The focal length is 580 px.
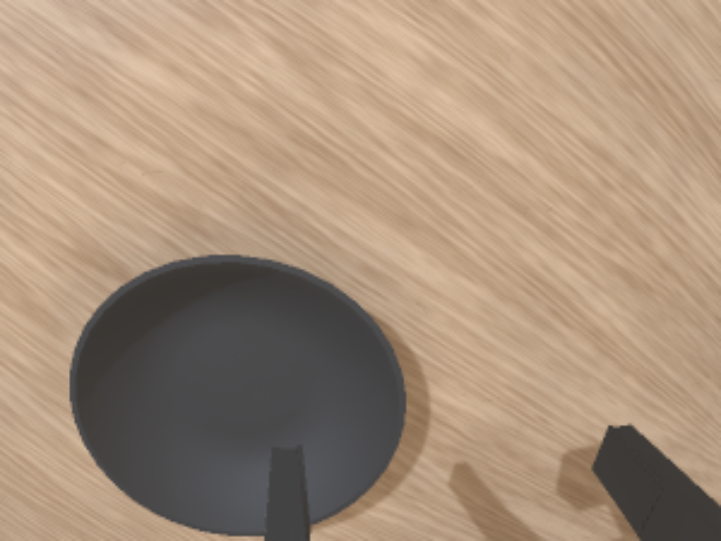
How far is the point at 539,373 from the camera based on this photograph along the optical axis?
287 millimetres

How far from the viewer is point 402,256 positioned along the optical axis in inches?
10.17

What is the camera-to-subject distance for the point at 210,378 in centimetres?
26.4

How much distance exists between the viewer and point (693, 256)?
0.278 m

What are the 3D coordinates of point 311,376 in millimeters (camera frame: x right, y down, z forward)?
(-22, 49, 268)

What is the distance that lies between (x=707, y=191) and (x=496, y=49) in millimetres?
140

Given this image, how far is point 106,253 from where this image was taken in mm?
244

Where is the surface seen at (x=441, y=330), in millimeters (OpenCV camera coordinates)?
(38, 28, 272)

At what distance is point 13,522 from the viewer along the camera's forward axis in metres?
0.293

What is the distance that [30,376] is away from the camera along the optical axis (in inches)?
10.26

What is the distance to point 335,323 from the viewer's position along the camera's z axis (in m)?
0.249

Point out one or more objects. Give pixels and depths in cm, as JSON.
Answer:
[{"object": "bowl", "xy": [234, 390], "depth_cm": 26.7}]
